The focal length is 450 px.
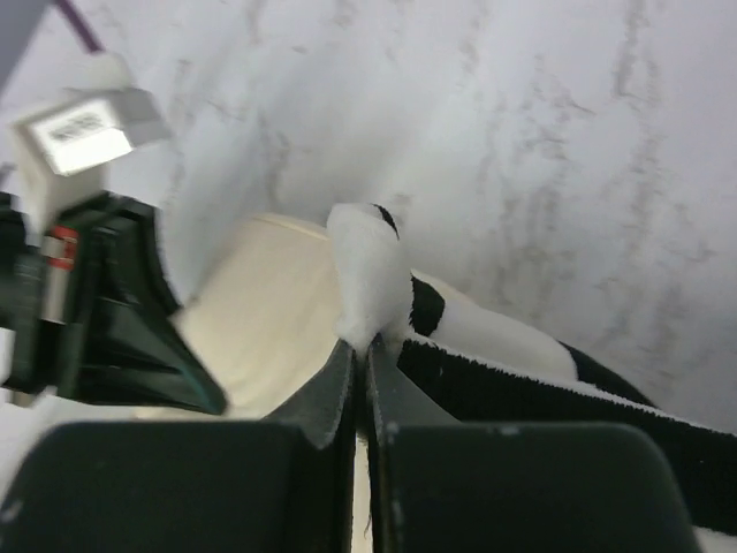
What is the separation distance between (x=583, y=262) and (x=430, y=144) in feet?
0.414

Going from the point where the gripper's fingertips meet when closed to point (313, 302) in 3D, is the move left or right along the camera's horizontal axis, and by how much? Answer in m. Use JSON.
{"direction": "left", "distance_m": 0.026}

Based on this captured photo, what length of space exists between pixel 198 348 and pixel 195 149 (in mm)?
202

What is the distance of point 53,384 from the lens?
22.7 centimetres

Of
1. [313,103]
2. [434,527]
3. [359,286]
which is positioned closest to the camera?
[434,527]

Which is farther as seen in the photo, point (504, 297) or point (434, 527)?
point (504, 297)

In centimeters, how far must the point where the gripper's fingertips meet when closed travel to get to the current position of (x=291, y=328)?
10.0

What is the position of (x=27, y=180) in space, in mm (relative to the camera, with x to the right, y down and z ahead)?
(-146, -42, 192)

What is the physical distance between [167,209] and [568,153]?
31.5 cm

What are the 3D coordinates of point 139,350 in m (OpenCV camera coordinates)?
(-0.122, 0.039, 0.241)

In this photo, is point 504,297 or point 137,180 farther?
point 137,180

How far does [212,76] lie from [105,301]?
24.2 cm

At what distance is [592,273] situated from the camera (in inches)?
10.58

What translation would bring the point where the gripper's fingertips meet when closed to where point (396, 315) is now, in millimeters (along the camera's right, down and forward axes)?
(11, -9, -6)

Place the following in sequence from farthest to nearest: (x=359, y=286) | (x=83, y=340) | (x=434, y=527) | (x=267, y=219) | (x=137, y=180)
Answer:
(x=137, y=180), (x=267, y=219), (x=83, y=340), (x=359, y=286), (x=434, y=527)

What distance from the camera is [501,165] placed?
293 mm

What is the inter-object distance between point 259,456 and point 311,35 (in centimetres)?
38.0

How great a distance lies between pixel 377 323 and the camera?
5.31 inches

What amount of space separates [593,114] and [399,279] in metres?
0.211

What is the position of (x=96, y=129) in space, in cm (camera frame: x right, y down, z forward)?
(-11.3, -6.2, 18.6)

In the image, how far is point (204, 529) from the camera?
30 millimetres

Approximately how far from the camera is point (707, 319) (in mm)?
247

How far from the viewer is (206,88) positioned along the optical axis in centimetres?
38.2

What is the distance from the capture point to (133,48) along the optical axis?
41.7cm

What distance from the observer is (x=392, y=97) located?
1.062ft

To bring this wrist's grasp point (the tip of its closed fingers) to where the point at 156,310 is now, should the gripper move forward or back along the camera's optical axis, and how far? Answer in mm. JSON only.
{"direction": "forward", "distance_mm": 87}

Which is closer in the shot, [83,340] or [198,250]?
[83,340]
